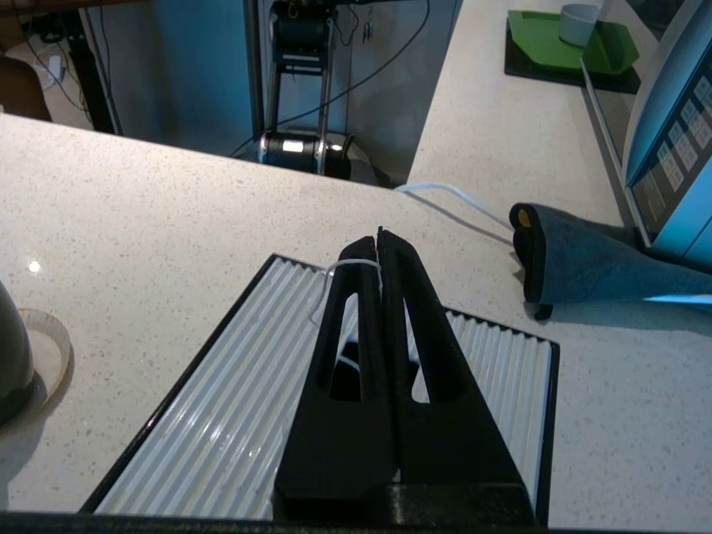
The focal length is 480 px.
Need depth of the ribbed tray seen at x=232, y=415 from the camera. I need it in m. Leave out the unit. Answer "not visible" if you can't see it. 0.163
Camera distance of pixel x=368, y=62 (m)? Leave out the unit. 1.474
